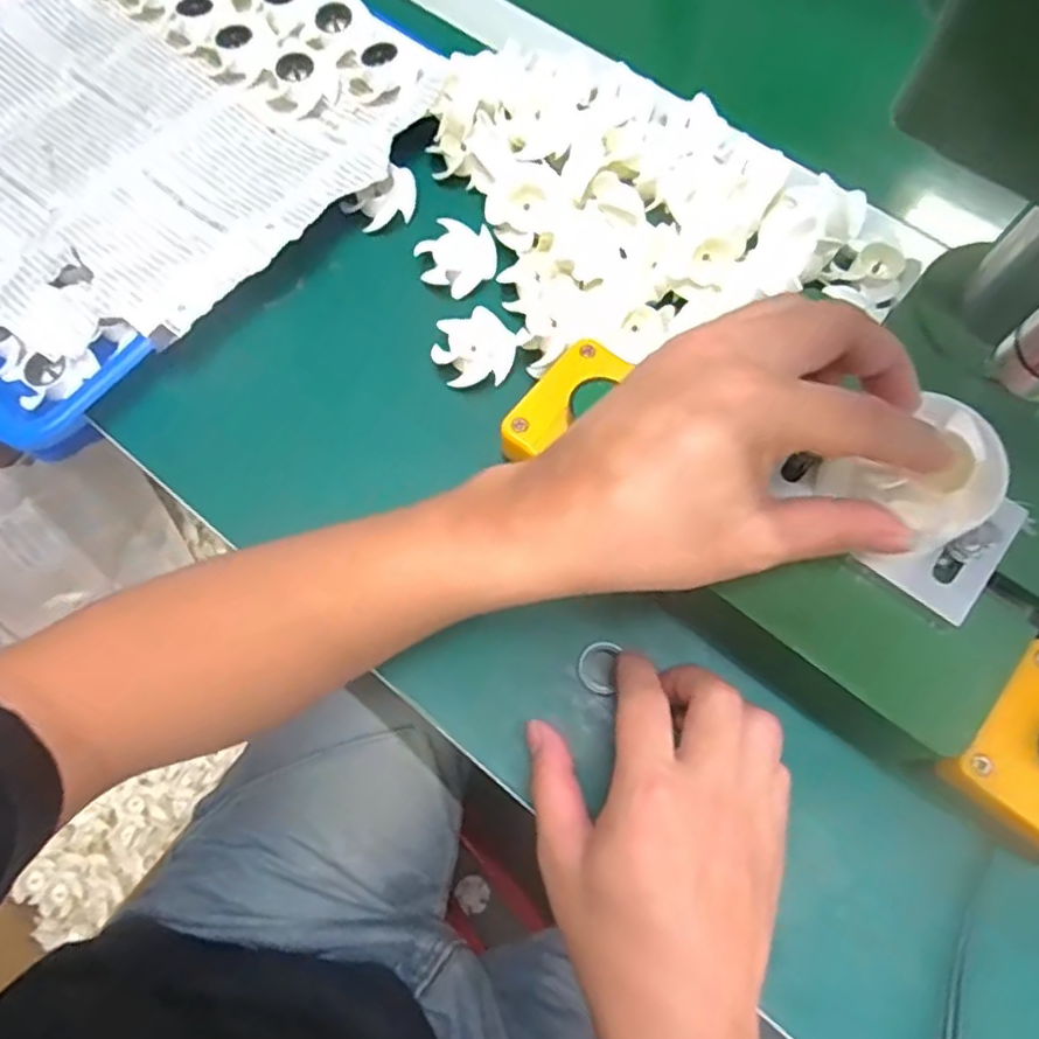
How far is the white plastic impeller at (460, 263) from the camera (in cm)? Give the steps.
Edge pixels: (414, 255), (497, 255)
Physical span ≈ 4.7 cm
Span in pixels = 497 − 414 = 83 px
Focal length ≈ 730 px
Distance = focal length × physical span ÷ span in pixels = 730 × 4.7 ÷ 83 = 41.3 cm
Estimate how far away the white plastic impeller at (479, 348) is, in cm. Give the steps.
Edge pixels: (431, 349), (517, 348)
Physical span ≈ 4.7 cm
Span in pixels = √((517 − 431)² + (349 − 348)²) = 86 px
Distance = focal length × physical span ÷ span in pixels = 730 × 4.7 ÷ 86 = 39.9 cm
